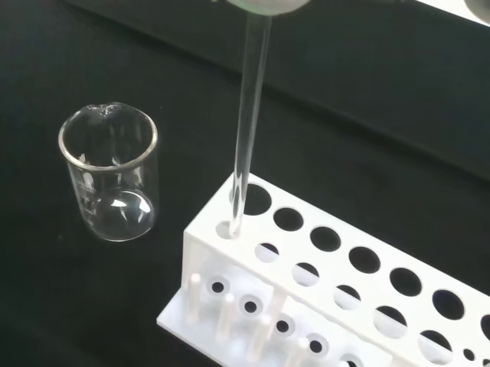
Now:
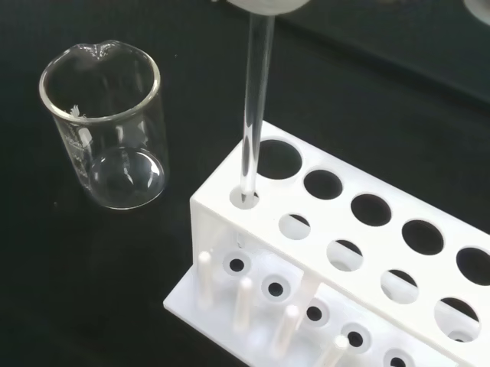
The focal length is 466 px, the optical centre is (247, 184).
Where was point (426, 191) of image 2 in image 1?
[372, 224]
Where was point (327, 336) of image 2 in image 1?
[293, 342]
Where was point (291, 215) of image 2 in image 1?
[263, 244]
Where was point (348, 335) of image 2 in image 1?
[310, 343]
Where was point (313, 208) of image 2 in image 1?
[281, 238]
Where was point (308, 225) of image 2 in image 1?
[277, 251]
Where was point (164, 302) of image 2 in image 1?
[157, 319]
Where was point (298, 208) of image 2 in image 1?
[270, 238]
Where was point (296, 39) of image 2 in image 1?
[264, 95]
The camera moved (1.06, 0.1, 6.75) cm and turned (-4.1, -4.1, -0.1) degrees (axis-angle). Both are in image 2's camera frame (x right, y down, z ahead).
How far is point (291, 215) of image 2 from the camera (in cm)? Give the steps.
Match in image 1: (263, 244)
Lens distortion: small
With the camera's turn undone = (263, 244) rotated by (4.1, 4.1, 0.1) degrees = (296, 211)
Shift in x = 296 - 291 = 5 px, too small to triangulate
Estimated depth ~ 25.7 cm
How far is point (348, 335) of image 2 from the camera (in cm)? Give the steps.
Match in image 1: (310, 343)
Lens distortion: small
With the camera's turn undone = (310, 343) rotated by (4.1, 4.1, 0.1) degrees = (342, 308)
Shift in y = 308 - 335 = -27 px
Pixels from centre = 308 - 184 = 124 px
Depth = (focal length * move down - pixels from centre * move ahead) / shift = (466 * 0.1 - 124 * 6.75) / (-27) = (46.6 - 837) / (-27) = -790.4 / (-27) = 29.3 cm
